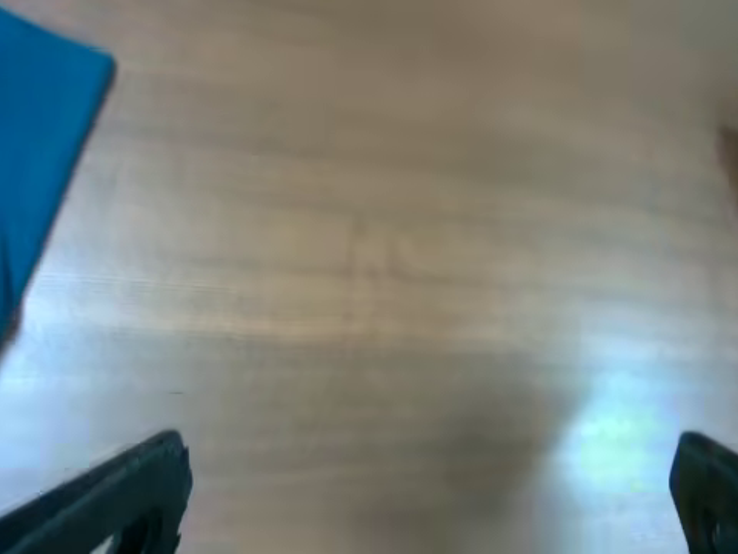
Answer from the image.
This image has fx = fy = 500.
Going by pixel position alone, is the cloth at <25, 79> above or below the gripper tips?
Above
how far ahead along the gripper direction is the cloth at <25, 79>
Roughly 27.3 cm
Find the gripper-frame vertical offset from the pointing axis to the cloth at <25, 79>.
Up by 4.7 cm
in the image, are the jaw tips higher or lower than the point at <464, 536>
Higher
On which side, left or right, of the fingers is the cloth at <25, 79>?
Left
